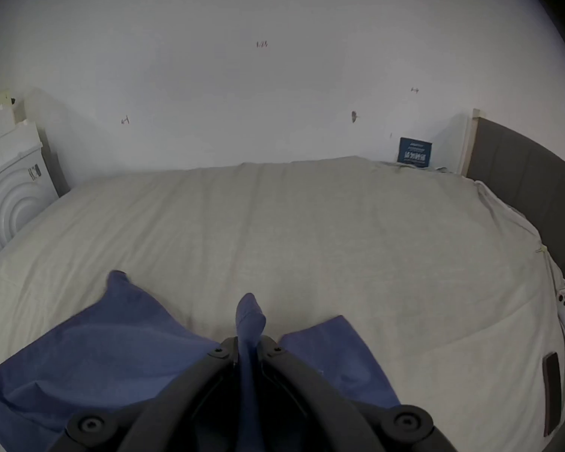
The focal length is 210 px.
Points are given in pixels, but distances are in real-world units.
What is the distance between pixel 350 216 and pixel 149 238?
42.5cm

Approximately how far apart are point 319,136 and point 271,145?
7.56 inches

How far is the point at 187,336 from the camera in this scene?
206 mm

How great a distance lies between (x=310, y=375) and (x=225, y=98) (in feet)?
2.857

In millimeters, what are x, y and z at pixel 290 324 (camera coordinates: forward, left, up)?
(243, -12, -119)

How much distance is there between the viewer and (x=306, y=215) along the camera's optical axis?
44.7cm

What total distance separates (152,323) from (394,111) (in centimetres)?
100.1

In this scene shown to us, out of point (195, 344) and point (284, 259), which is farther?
point (284, 259)

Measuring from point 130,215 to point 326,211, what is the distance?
19.48 inches

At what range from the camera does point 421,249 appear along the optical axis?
1.157 feet

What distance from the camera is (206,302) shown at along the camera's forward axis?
265 millimetres

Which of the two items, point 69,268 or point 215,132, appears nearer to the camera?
point 69,268

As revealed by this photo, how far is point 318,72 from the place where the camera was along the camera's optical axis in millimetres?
662

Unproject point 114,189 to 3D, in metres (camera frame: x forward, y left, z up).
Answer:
(0.648, 0.641, 0.158)

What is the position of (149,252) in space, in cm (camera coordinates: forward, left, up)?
(34.6, 24.9, -4.7)

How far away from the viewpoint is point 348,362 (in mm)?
196

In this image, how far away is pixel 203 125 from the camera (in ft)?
2.500

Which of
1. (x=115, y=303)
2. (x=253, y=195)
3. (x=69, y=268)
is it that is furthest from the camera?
(x=253, y=195)

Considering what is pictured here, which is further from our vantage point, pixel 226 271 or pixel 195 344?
pixel 226 271

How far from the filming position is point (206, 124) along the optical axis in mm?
758

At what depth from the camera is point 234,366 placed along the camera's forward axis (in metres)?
0.070

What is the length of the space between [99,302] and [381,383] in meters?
0.405

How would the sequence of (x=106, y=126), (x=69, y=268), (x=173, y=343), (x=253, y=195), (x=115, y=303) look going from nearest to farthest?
(x=173, y=343), (x=115, y=303), (x=69, y=268), (x=253, y=195), (x=106, y=126)
